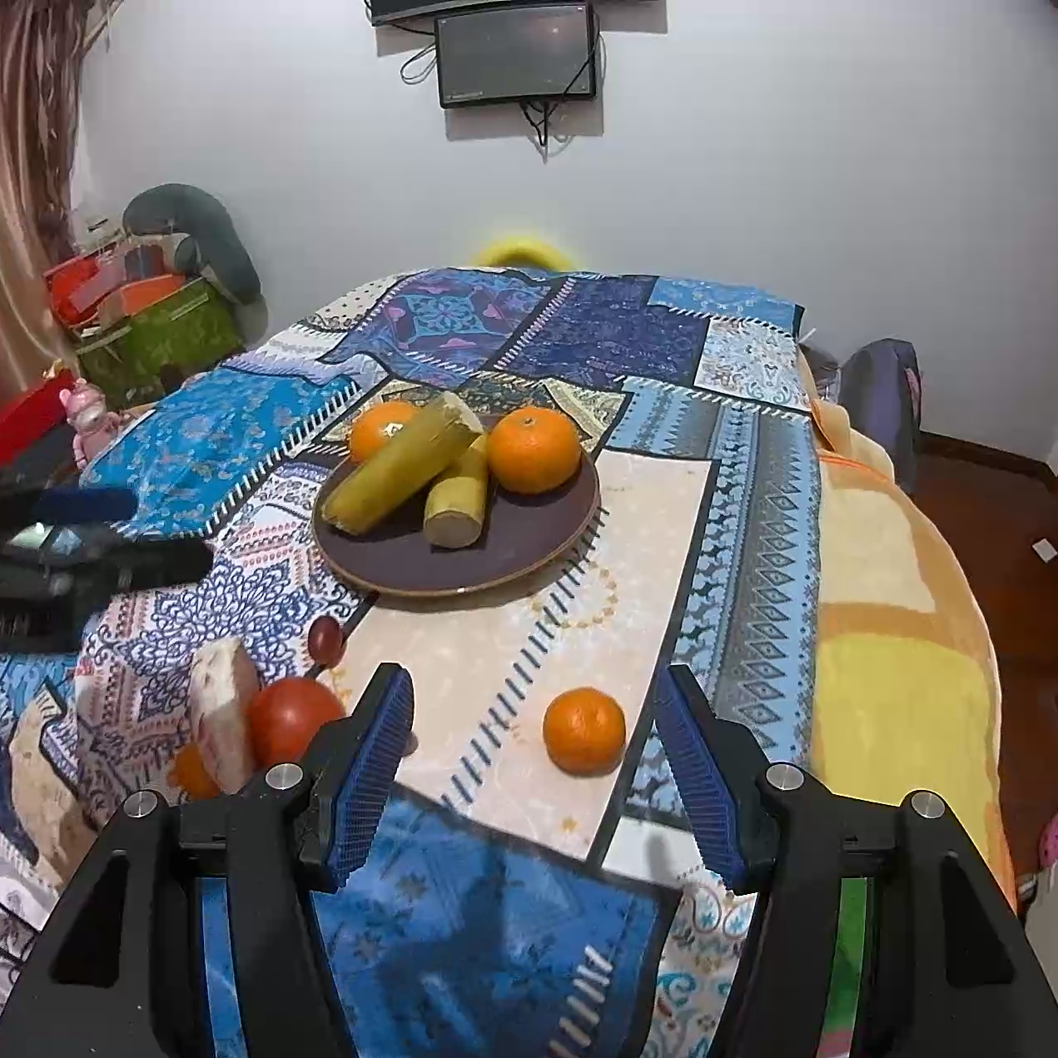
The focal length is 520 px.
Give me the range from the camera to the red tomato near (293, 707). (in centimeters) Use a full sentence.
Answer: The red tomato near (293, 707) sits 19.4cm from the camera.
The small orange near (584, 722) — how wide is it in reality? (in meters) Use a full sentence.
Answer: The small orange near (584, 722) is approximately 0.036m in width.
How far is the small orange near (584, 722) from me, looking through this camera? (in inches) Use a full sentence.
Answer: The range from the camera to the small orange near (584, 722) is 8.3in.
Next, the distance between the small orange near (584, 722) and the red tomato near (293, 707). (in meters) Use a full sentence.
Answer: The distance from the small orange near (584, 722) to the red tomato near (293, 707) is 0.124m.
